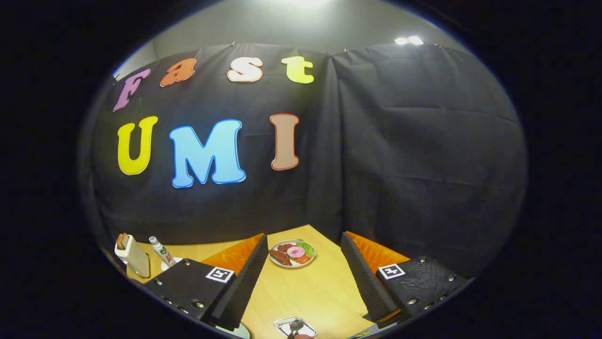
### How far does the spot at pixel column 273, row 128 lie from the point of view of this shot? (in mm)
around 742 mm

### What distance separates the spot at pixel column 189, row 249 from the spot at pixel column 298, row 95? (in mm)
around 1159 mm

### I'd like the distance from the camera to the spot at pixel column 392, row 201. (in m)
around 0.67 m

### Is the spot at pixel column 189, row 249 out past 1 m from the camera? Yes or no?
no

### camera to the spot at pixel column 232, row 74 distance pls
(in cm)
around 57 cm

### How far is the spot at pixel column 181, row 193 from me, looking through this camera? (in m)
around 0.53 m

